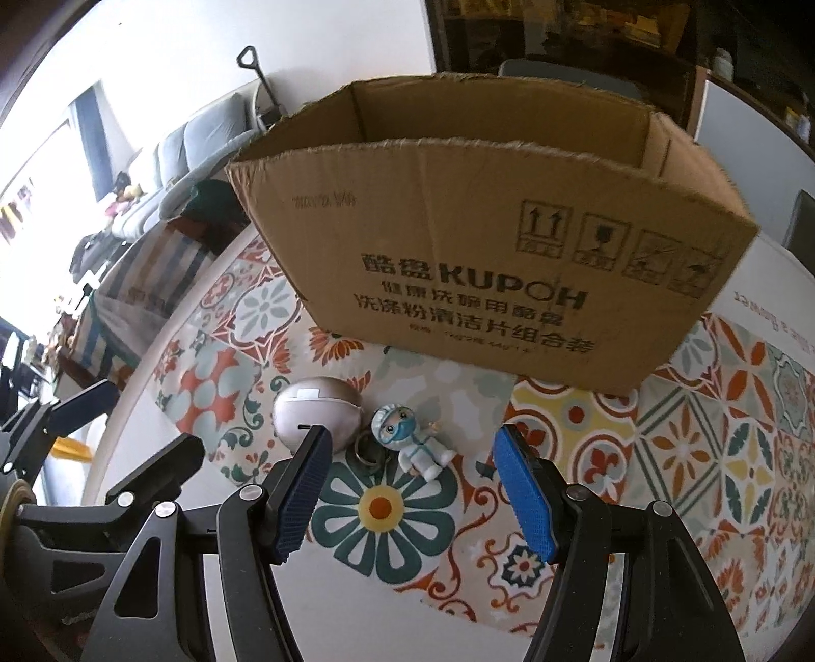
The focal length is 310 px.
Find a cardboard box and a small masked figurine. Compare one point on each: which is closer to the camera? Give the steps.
Cardboard box: pixel (550, 230), depth ≈ 9.6 cm
Small masked figurine: pixel (423, 453), depth ≈ 16.6 cm
Depths: 9.6 < 16.6
Answer: cardboard box
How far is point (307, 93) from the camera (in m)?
1.25
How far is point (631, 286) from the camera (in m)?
0.10
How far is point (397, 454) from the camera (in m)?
0.18
